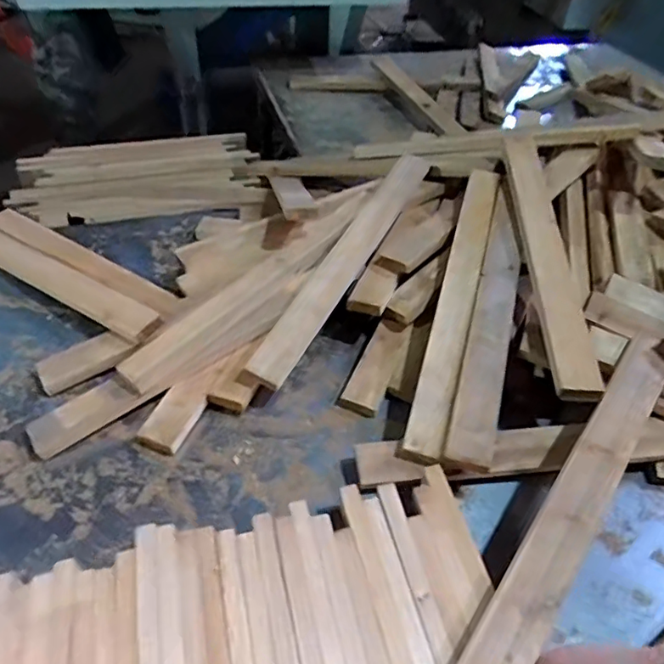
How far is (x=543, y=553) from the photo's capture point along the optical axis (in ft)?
1.671

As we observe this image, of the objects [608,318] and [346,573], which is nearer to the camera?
[346,573]

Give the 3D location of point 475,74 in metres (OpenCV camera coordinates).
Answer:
(0.458, -0.825, 1.790)

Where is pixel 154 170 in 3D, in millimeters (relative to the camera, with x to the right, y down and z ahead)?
(-473, -432, 1494)

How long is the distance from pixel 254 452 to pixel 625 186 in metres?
0.825

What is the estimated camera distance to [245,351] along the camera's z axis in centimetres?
78.0

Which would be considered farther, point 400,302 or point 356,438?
point 400,302

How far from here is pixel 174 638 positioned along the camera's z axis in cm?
49.6

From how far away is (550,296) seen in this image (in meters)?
0.756

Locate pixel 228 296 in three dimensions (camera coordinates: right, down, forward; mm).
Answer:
(-146, -50, 791)

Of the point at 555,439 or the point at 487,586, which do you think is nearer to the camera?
the point at 487,586

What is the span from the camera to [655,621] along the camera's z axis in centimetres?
57.3

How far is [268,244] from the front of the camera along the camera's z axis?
0.916 meters

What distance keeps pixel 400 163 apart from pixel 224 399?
547 millimetres

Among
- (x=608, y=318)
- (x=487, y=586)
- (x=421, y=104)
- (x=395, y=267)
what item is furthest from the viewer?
(x=421, y=104)

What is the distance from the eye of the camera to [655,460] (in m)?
0.697

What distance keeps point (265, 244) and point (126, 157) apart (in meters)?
0.820

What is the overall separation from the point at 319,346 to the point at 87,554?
40.5 cm

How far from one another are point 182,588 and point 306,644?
0.415ft

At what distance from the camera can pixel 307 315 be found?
0.776 m

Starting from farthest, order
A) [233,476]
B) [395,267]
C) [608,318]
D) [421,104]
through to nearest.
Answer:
[421,104] → [395,267] → [608,318] → [233,476]

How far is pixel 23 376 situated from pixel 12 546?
0.842 feet

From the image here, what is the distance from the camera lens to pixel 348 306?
2.669ft
